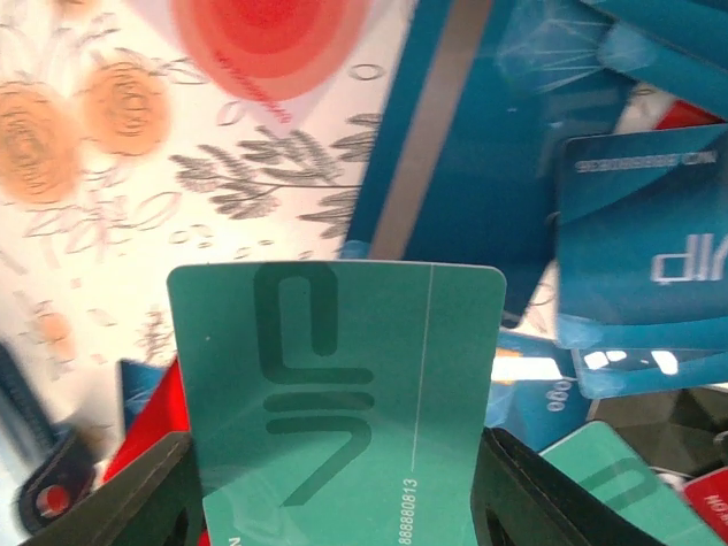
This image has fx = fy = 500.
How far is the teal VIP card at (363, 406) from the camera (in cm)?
9.2
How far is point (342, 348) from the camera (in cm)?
8.4
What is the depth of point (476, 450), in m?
0.093
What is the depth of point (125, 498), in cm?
6.7
